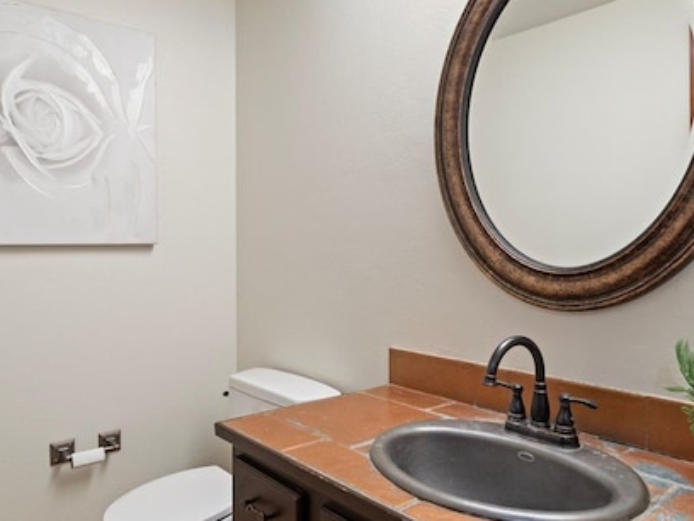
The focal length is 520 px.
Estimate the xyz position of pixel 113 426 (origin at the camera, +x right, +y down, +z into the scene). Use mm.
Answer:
(-920, 652, 2039)

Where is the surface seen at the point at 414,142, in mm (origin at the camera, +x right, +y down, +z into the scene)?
(198, -349, 1529)

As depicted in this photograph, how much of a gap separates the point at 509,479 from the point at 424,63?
3.64 ft

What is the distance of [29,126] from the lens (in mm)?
1813

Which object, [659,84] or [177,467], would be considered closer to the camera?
[659,84]

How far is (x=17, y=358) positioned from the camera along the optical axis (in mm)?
1835

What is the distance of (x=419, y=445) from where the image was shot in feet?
3.79

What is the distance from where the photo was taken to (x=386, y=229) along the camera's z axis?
1.62m

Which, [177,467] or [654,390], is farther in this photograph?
[177,467]

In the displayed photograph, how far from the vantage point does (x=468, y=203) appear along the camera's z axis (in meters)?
1.36

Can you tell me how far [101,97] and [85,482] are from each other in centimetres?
147

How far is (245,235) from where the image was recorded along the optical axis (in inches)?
90.5

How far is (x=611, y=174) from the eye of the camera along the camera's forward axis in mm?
1139

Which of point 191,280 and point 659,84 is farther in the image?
point 191,280

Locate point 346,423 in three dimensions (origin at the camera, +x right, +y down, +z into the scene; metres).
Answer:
(0.00, 0.39, 1.23)

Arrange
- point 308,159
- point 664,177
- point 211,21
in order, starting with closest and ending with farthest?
1. point 664,177
2. point 308,159
3. point 211,21

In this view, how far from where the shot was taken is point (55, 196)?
1875 mm

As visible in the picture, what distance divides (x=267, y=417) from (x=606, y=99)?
3.50ft

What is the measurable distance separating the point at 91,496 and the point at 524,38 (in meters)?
2.16

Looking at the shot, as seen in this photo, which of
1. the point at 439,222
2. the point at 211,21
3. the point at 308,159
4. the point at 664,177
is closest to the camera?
the point at 664,177

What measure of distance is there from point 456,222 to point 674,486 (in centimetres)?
74

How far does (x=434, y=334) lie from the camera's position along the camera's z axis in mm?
1480

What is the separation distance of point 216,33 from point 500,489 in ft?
6.92
